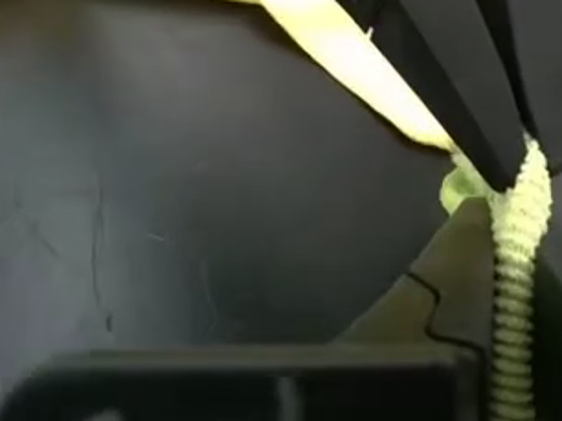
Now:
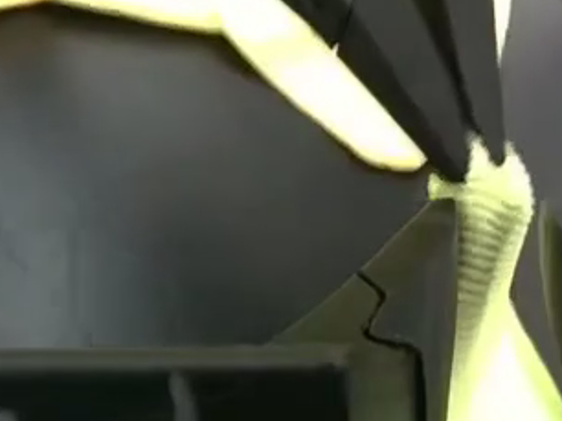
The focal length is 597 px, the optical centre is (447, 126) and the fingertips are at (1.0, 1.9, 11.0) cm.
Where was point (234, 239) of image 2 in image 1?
[269, 224]
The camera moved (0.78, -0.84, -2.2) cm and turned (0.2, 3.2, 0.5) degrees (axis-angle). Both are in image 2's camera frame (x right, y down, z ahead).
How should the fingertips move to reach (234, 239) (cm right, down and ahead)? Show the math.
In image 1: (269, 224)
Lens distortion: small
With the camera's turn undone = (269, 224) rotated by (-0.2, -3.2, -0.5) degrees = (233, 230)
Parallax in y = 230 - 239 = -9 px, too small to triangulate
Depth ≈ 22.9 cm
Right of the camera = (x - centre x) × depth / focal length = (234 - 447) × 22.9 / 597 = -8.2 cm
Down from the camera = (y - centre y) × depth / focal length = (239 - 126) × 22.9 / 597 = 4.3 cm
Offset = (right, down, depth) - fingertips = (-8.2, 4.3, 22.9) - (1.0, 1.9, 11.0) = (-9.2, 2.4, 11.9) cm
Would closing now pinch that exact spot? no
